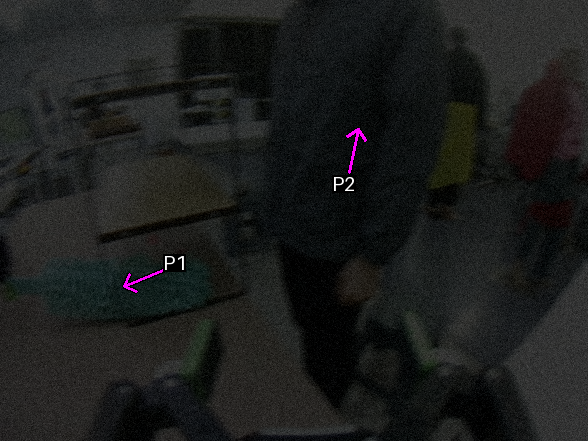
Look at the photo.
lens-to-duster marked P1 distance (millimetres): 448
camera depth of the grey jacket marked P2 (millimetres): 565
